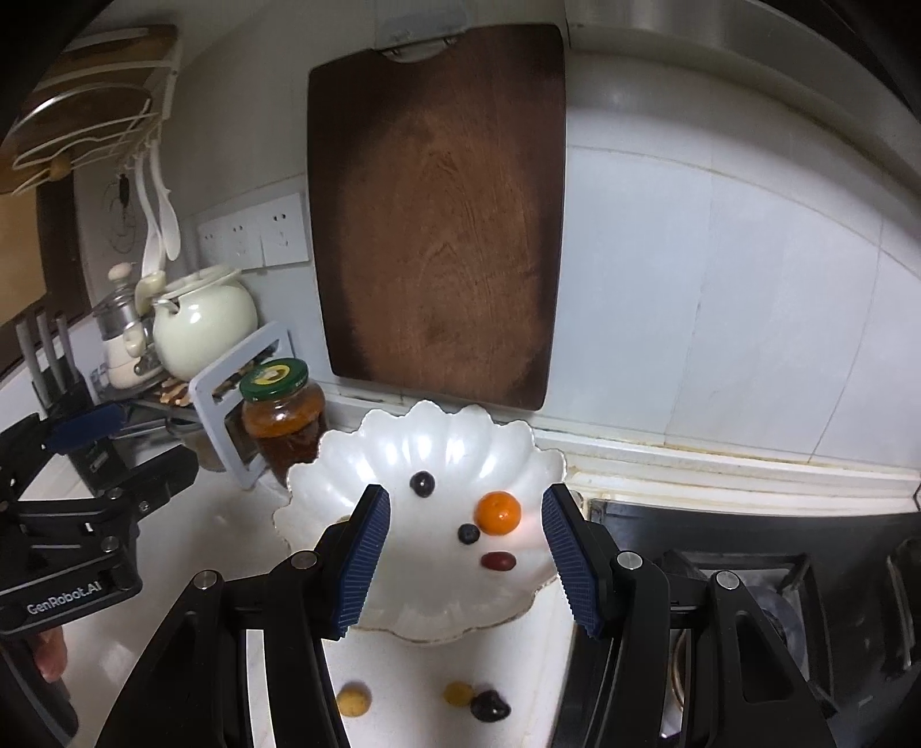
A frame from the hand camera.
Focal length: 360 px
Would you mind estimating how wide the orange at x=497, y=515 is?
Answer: 4.5 centimeters
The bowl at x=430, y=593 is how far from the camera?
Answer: 28.4 centimeters
